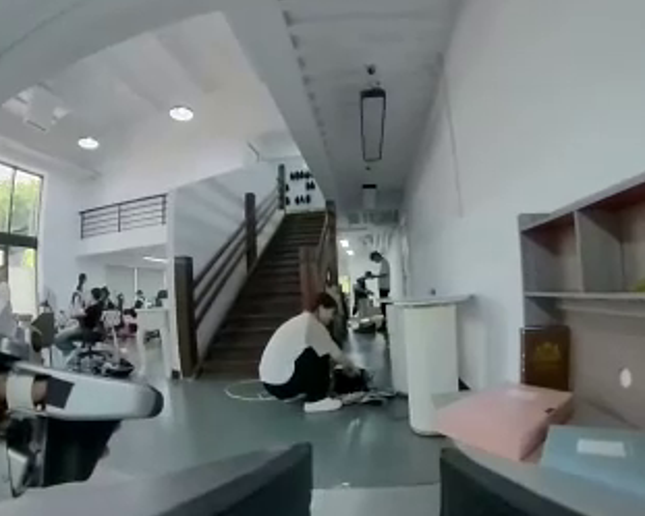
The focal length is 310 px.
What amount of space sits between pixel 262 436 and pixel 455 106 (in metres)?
2.487

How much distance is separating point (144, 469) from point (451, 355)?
69.39 inches

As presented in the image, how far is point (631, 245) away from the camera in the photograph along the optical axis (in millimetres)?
537

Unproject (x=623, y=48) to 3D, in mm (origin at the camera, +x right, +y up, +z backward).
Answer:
(686, 545, -485)

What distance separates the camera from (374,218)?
5.532 meters

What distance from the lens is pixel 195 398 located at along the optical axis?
248.1 centimetres

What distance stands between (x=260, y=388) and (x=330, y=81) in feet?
8.857

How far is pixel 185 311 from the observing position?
3.170m

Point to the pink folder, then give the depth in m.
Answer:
(507,419), 0.570 m

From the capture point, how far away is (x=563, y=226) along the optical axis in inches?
31.19

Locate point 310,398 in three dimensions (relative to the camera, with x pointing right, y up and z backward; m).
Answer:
(-0.113, -1.024, -2.162)

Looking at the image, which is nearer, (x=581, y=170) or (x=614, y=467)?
(x=614, y=467)

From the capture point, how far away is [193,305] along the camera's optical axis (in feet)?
10.837

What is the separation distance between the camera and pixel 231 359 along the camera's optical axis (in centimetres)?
342.2

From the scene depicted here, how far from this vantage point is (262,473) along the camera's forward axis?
3.02 inches

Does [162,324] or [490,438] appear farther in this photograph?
[162,324]

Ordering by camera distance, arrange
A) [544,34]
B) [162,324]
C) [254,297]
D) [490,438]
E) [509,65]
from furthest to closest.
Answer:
[254,297] → [162,324] → [509,65] → [544,34] → [490,438]

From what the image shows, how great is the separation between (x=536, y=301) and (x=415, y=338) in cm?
79.2
